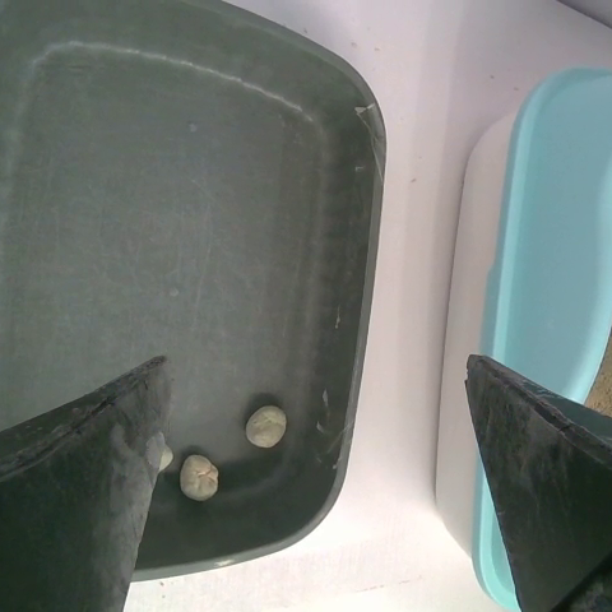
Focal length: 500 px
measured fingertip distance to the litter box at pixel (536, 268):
27 cm
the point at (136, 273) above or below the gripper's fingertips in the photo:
above
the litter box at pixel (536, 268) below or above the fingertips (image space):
above
